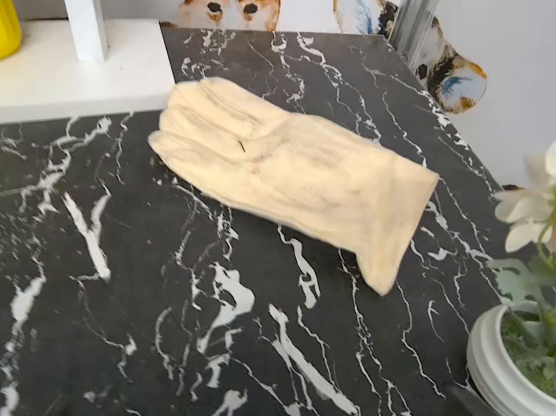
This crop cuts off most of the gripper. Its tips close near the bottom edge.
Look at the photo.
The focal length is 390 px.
**Question:** To center the gripper on the glove, go left or right?
**Answer:** right

**Question:** Determine the axial distance between the fingertips and the glove. A rough figure will do.
**Answer:** It's 9 inches.

